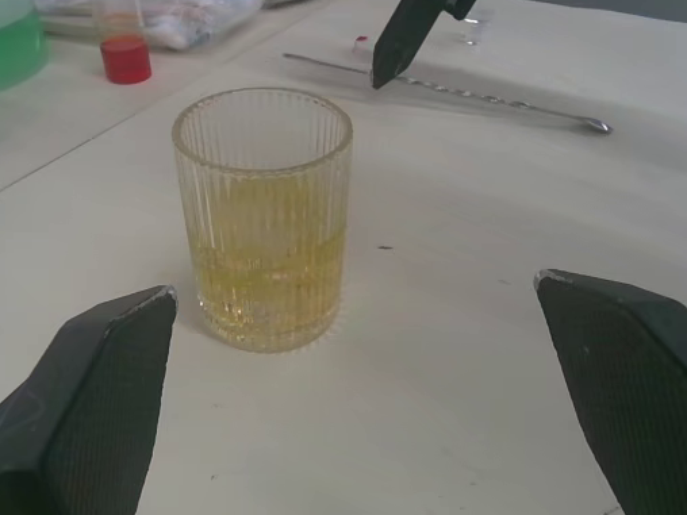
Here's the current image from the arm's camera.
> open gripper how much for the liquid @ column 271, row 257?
6.2 cm.
